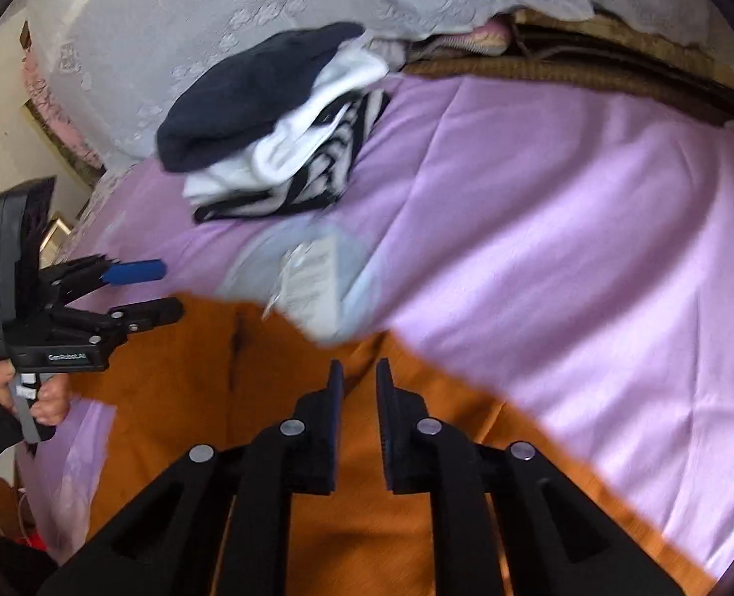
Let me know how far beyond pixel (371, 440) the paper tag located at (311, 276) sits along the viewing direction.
The difference in camera distance, the paper tag located at (311, 276) minus pixel (371, 440), is 3.1 inches.

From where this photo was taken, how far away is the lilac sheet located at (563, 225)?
From where the picture was taken, the lilac sheet located at (563, 225) is about 6.3 inches away.

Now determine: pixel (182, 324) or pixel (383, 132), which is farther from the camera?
Of pixel (182, 324) and pixel (383, 132), the more remote from the camera is pixel (383, 132).

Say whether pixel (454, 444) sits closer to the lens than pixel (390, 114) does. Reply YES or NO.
YES

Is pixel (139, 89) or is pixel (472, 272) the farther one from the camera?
In terms of distance to the camera, between pixel (139, 89) and pixel (472, 272) the larger belongs to pixel (139, 89).

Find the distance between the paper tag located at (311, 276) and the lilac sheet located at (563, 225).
Taking depth into account, the paper tag located at (311, 276) and the lilac sheet located at (563, 225) are 6.9 inches apart.

